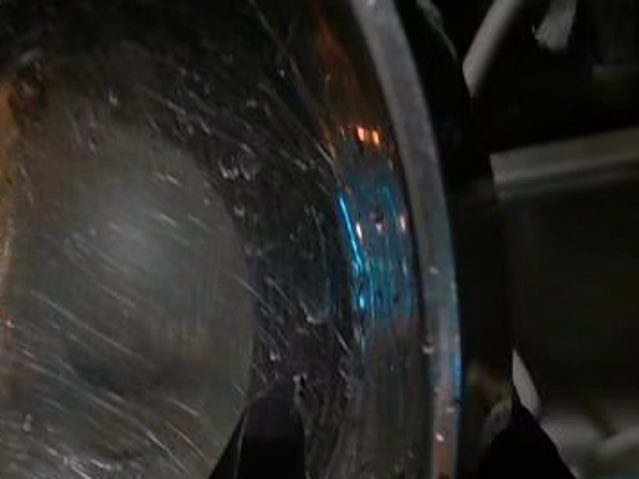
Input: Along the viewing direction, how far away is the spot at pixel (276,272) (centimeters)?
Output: Roughly 11.7 centimeters.
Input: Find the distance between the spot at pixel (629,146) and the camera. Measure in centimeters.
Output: Maybe 41.6 centimeters.
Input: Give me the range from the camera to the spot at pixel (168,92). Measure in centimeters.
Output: 12.1 centimeters or so.
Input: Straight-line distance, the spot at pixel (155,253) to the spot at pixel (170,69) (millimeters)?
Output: They're about 32 millimeters apart.
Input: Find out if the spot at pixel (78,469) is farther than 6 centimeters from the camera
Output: yes
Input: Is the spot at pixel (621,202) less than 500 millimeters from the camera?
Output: yes
